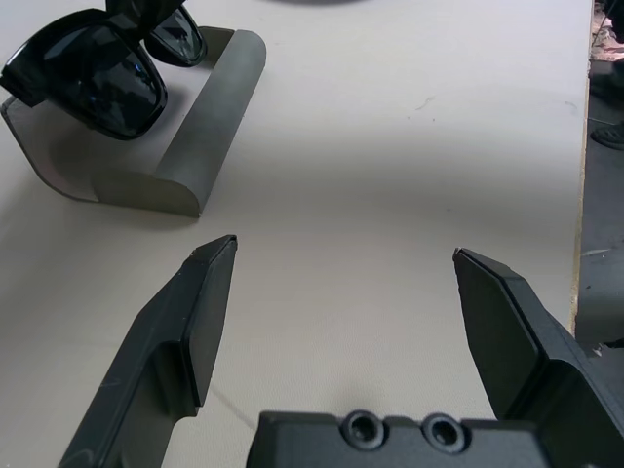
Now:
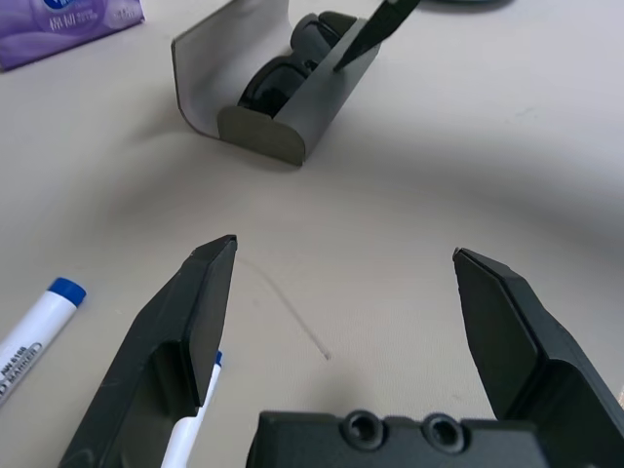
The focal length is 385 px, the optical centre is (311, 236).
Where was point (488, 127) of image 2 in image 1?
[390, 129]
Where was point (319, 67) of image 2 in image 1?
[199, 99]
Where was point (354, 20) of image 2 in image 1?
[232, 33]
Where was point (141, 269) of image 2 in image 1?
[25, 397]
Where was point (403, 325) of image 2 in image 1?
[339, 384]
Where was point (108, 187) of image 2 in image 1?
out of view
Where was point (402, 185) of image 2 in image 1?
[313, 217]
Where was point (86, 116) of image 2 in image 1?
out of view
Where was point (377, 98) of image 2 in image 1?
[272, 118]
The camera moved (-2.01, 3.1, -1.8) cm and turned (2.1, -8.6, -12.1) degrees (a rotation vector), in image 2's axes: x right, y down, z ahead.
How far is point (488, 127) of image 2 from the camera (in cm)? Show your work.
Match in image 1: (390, 129)
Lens distortion: small
With the camera's turn undone = (390, 129) rotated by (-2.1, 8.6, 12.1) degrees = (472, 165)
Parallax in y = 165 - 127 = 38 px
Pixels from centre = 165 - 236 = -71 px
Depth = (focal length * move down - pixels from centre * move ahead) / parallax = (385 * 3.1 - (-71) * (-1.8)) / 38 = (1193.5 - 127.8) / 38 = 1065.7 / 38 = 28.0 cm
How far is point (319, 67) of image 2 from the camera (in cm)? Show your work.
Match in image 1: (199, 99)
Lens distortion: small
With the camera's turn undone = (199, 99) rotated by (-2.1, 8.6, 12.1) degrees = (288, 104)
Parallax in y = 104 - 67 = 37 px
Pixels from centre = 104 - 236 = -132 px
Depth = (focal length * move down - pixels from centre * move ahead) / parallax = (385 * 3.1 - (-132) * (-1.8)) / 37 = (1193.5 - 237.6) / 37 = 955.9 / 37 = 25.8 cm
